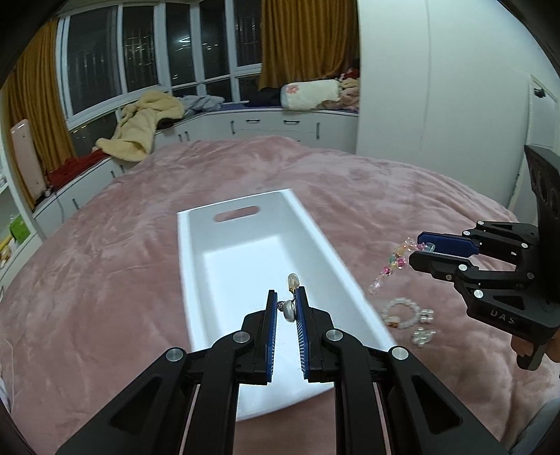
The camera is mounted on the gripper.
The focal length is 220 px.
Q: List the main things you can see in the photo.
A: A white tray and small pieces of jewelry on a pink surface, two black robot grippers, and cabinets, folded fabrics, curtains and windows behind.
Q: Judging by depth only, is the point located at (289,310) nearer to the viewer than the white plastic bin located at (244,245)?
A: Yes.
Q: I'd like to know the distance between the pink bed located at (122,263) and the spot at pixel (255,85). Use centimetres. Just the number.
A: 238.8
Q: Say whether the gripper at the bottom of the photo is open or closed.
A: Mostly closed, around a small silvery item
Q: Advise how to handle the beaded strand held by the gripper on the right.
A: Grip it gently and avoid snagging or pulling it
